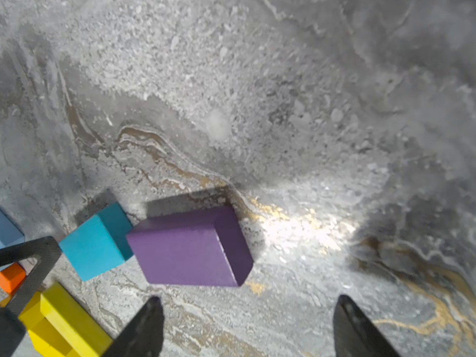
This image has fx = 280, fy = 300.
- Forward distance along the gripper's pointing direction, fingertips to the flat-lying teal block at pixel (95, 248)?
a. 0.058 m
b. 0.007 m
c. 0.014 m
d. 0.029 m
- a
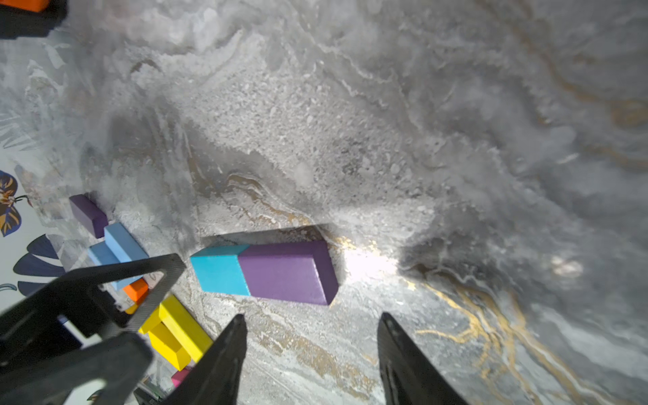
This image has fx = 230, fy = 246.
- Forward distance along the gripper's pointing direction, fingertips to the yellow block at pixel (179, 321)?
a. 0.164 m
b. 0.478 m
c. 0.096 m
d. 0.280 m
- c
